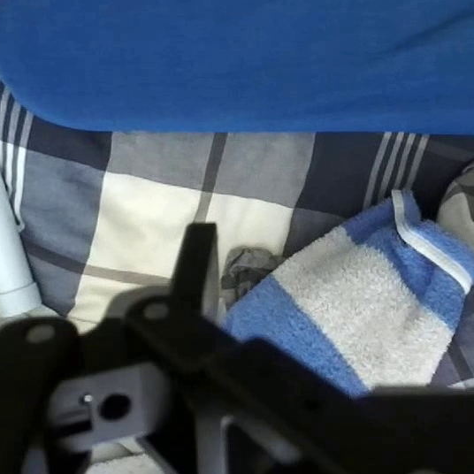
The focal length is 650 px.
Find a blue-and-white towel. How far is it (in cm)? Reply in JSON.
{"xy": [357, 303], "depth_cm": 44.9}
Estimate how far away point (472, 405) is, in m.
0.094
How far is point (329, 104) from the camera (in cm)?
45.3
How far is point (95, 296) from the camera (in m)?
0.490
